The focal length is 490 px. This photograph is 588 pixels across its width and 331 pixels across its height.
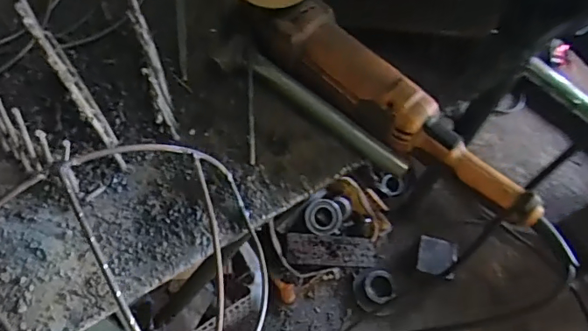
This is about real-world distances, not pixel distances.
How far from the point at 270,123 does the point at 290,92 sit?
0.129 ft

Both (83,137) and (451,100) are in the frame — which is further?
(451,100)

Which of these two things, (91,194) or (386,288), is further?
(386,288)

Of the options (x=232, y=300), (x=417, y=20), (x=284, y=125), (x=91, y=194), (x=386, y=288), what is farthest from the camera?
(x=386, y=288)

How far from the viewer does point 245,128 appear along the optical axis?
51.5 cm

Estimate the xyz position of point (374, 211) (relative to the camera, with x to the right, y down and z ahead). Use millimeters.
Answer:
(202, 116, 1234)

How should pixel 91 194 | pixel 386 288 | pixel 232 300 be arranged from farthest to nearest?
pixel 386 288
pixel 232 300
pixel 91 194

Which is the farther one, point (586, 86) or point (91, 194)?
point (586, 86)

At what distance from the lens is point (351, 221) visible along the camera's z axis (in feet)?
4.02

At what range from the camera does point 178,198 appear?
1.548 feet

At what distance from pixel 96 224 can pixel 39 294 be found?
0.07 meters

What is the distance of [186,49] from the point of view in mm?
551

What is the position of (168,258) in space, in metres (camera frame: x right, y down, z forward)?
(-0.112, 0.083, 0.438)

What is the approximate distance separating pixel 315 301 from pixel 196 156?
0.95m

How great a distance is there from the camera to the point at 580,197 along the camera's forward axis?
1.36 meters

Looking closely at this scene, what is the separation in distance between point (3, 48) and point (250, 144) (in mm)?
303

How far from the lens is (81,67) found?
541 millimetres

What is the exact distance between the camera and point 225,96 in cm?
53.1

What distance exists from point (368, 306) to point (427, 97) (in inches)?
35.74

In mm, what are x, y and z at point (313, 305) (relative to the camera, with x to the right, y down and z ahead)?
(52, 366, 1285)

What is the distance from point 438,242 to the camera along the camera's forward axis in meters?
1.26

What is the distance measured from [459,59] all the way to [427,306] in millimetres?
927

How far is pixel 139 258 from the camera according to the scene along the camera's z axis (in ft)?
1.44
